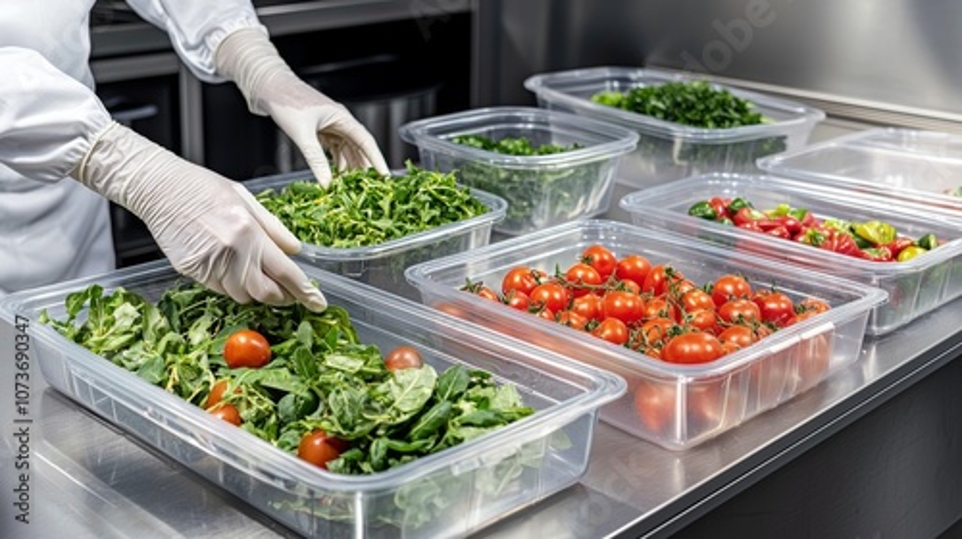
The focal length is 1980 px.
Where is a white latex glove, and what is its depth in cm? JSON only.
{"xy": [199, 220], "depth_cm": 148.6}
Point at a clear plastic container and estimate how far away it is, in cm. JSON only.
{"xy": [649, 378], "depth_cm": 142.2}
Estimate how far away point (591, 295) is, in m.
1.56
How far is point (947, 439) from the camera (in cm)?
170.9
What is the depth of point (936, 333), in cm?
165.0
